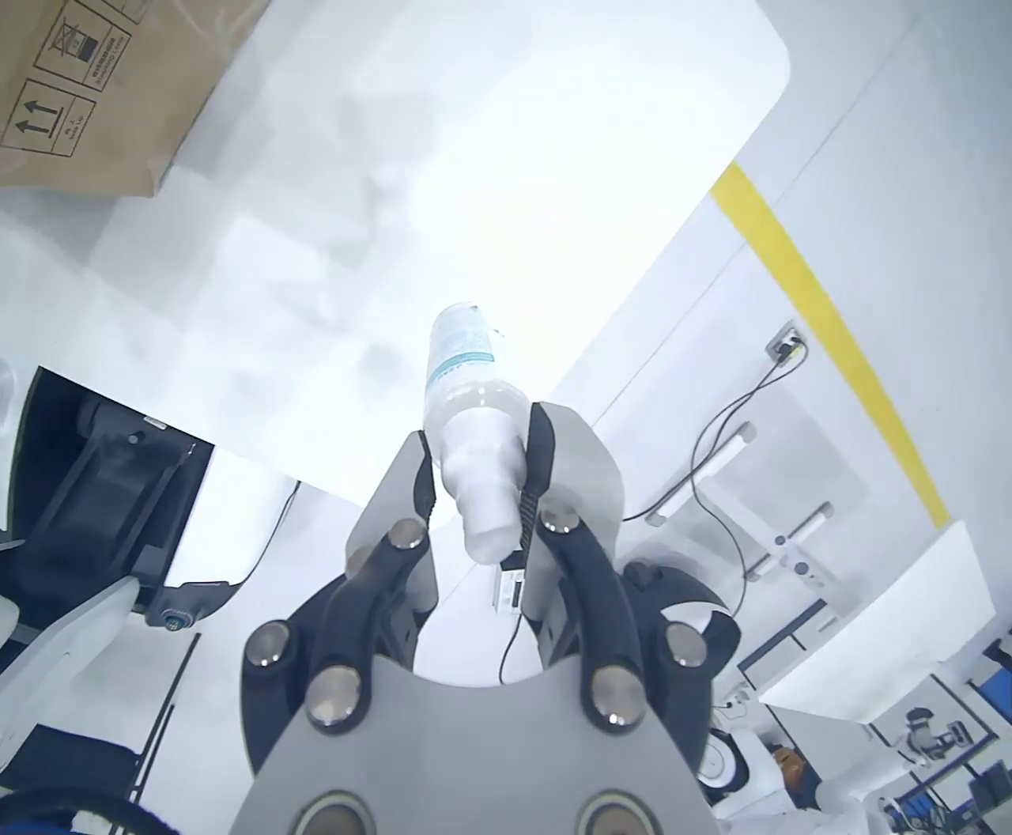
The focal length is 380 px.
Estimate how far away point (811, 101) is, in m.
0.970
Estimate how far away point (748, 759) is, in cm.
102.1
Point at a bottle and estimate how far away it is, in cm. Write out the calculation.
Pixel: (476, 418)
Endpoints: (424, 430), (525, 436)
Size in pixels = √((525 - 424)² + (436 - 430)²) = 101 px
Physical size ≈ 3.1 cm
Depth = focal length × physical size / size in pixels = 380 × 3.1 / 101 = 11.7 cm
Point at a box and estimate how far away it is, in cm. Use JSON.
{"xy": [114, 131], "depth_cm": 19.8}
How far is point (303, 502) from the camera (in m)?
1.209
